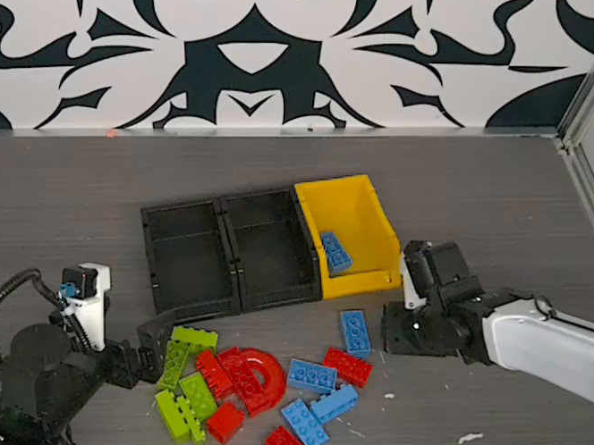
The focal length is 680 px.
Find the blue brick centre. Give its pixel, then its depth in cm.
(301, 374), 93.0 cm
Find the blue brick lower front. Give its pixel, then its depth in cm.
(300, 415), 89.2 cm
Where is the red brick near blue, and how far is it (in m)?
(349, 367), 0.936 m
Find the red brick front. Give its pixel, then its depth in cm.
(282, 444), 87.0 cm
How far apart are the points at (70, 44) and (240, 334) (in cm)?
56.0
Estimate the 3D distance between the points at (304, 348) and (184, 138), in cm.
46.9
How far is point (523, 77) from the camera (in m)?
1.20
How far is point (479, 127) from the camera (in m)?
1.30
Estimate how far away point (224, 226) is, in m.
1.01
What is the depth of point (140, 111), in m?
1.25
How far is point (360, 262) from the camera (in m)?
1.08
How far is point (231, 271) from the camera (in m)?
0.96
